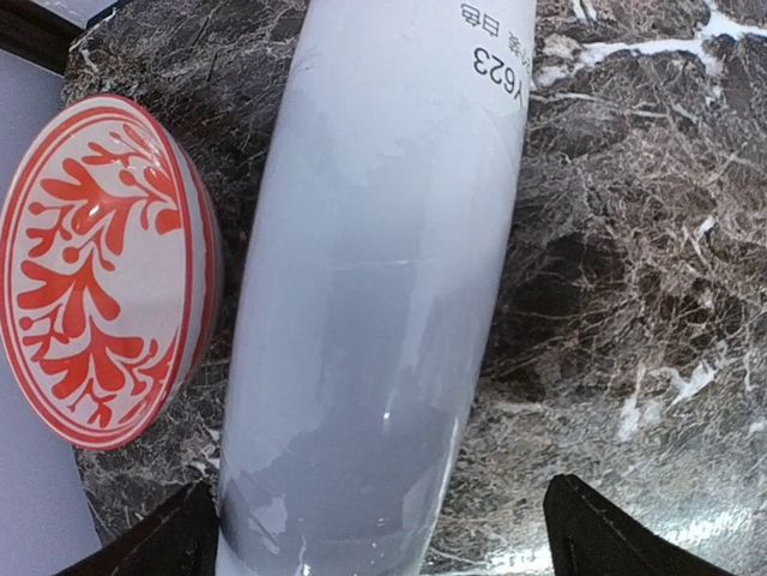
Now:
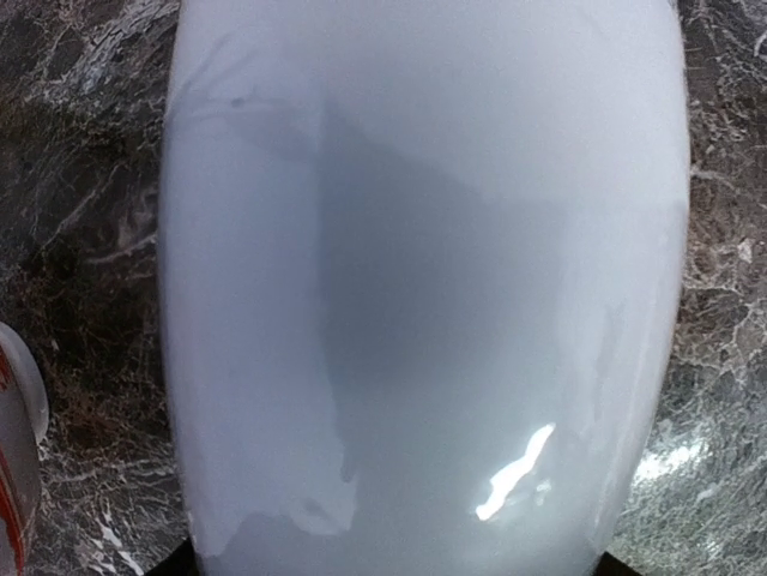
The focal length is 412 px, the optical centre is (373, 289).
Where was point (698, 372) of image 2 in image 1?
[744, 306]
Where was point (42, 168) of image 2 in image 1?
[260, 101]
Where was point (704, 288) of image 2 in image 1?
[744, 240]
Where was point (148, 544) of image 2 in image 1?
hidden
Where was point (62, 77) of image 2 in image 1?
[286, 40]
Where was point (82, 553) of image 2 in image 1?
[188, 448]
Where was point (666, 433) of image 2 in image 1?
[723, 354]
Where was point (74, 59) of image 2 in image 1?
[298, 30]
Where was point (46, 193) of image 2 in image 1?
[262, 119]
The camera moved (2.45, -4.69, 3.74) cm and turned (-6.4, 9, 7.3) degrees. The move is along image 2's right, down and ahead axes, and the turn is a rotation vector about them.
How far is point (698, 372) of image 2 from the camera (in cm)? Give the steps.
Match in image 1: (744, 306)
Lens distortion: too large to triangulate
Estimated depth ≈ 9.0 cm
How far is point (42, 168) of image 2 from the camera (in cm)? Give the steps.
Match in image 1: (260, 101)
Lens distortion: too large to triangulate
Estimated depth ≈ 9.5 cm
